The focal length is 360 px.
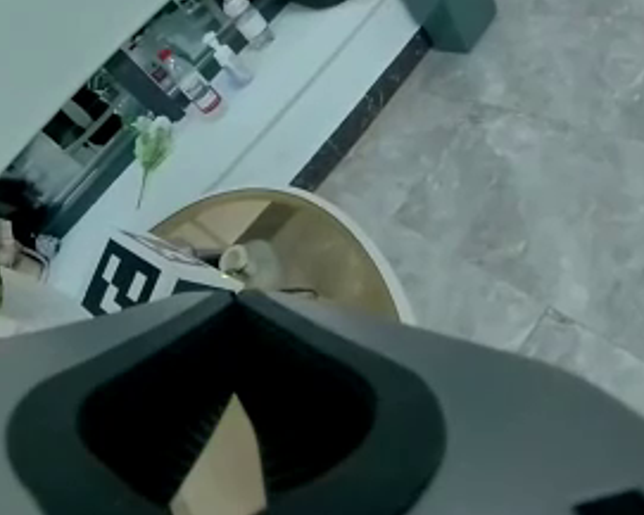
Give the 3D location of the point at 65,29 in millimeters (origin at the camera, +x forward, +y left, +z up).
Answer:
(602, 629, 523)

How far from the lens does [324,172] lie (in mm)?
1104

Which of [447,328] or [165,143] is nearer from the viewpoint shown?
[447,328]

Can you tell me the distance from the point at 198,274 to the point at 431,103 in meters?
1.024

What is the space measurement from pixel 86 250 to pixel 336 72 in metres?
0.889

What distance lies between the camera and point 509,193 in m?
0.811

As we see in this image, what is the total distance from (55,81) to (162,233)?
542mm

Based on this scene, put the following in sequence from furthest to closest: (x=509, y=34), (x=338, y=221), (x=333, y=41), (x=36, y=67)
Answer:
(x=509, y=34) → (x=333, y=41) → (x=36, y=67) → (x=338, y=221)

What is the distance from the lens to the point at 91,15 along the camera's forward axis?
618 millimetres

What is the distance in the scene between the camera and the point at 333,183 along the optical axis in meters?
1.095

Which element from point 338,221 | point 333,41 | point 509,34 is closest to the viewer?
point 338,221

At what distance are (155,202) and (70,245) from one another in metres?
0.390

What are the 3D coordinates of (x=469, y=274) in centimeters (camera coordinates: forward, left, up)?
(79.4, -31.1, -4.6)

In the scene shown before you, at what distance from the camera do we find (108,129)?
3.476 ft

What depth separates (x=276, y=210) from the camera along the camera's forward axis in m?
0.531

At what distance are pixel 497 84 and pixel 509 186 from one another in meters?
0.343

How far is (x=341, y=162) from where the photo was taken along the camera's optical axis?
112.1 cm

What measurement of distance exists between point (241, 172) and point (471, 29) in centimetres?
85.7

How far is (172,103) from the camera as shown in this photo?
3.025 feet

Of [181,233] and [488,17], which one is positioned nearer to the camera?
[181,233]

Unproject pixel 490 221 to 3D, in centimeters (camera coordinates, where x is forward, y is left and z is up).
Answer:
(81.2, -37.8, 6.1)

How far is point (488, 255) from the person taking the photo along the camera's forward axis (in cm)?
78.9

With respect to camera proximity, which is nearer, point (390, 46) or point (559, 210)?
point (559, 210)
